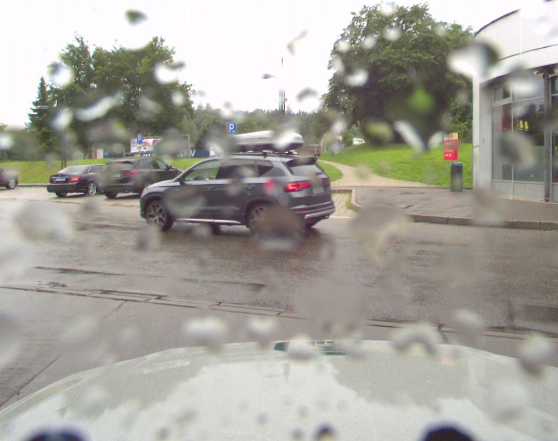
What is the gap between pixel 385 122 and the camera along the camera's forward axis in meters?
43.9

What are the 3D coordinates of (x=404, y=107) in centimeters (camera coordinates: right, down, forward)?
(1168, -1025, 4515)

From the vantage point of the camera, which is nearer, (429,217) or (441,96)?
(429,217)

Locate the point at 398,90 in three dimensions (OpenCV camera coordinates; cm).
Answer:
(1070, -1140, 4314)

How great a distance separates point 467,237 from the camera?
29.2 feet

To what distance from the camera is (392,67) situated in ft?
129

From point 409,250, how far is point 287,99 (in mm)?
15904

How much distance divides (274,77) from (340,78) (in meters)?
22.1

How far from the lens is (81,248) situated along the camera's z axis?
8.88m

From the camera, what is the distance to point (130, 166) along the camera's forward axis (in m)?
20.2

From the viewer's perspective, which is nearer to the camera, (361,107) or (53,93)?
(361,107)

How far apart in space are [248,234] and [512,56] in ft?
31.5

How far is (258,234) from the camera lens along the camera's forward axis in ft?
32.4

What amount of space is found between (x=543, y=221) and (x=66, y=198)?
1892cm

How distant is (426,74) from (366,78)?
701 cm

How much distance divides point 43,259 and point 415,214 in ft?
24.1

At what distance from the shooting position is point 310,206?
921cm

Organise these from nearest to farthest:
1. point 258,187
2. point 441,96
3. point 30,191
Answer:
point 258,187, point 30,191, point 441,96

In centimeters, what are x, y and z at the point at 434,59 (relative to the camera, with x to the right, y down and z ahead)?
(1301, -1320, 3993)

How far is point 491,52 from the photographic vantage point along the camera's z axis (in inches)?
583

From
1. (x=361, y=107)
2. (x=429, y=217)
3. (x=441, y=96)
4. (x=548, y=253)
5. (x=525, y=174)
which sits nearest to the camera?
(x=548, y=253)

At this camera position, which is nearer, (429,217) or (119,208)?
(429,217)

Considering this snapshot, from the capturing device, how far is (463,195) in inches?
605
